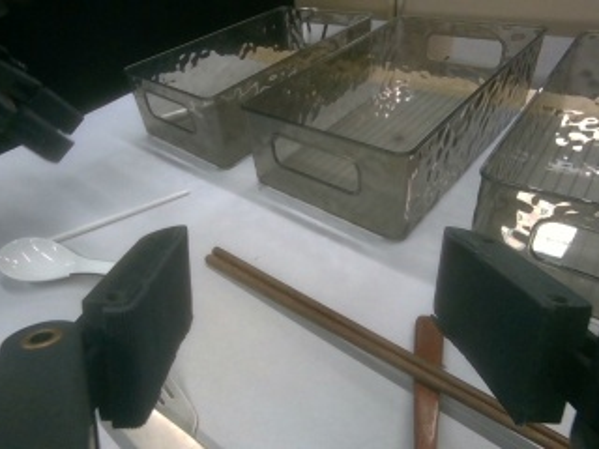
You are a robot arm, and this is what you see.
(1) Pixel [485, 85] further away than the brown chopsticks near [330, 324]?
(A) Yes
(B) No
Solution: (A) Yes
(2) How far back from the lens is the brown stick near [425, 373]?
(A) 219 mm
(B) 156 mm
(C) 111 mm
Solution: (A) 219 mm
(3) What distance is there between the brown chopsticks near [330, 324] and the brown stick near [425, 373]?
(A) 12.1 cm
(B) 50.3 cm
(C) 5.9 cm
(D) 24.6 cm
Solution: (C) 5.9 cm
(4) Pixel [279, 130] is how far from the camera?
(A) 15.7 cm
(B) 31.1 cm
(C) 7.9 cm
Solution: (B) 31.1 cm
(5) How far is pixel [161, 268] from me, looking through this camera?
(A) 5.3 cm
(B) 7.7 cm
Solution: (B) 7.7 cm
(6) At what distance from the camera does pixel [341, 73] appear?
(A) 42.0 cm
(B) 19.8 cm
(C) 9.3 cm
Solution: (A) 42.0 cm
